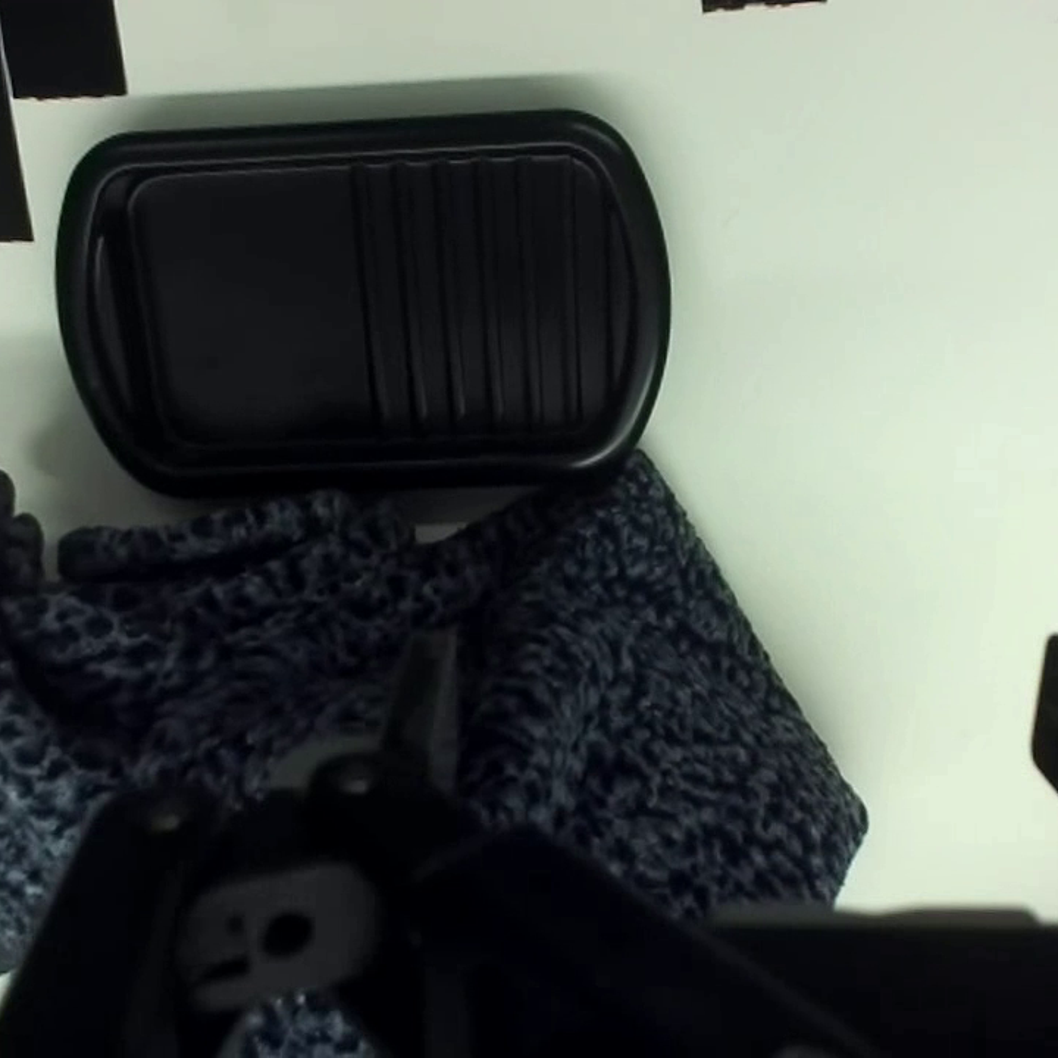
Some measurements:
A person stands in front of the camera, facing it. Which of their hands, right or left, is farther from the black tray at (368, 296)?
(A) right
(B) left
B
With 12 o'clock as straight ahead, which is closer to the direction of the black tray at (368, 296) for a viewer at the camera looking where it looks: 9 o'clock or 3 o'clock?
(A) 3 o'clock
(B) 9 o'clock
B
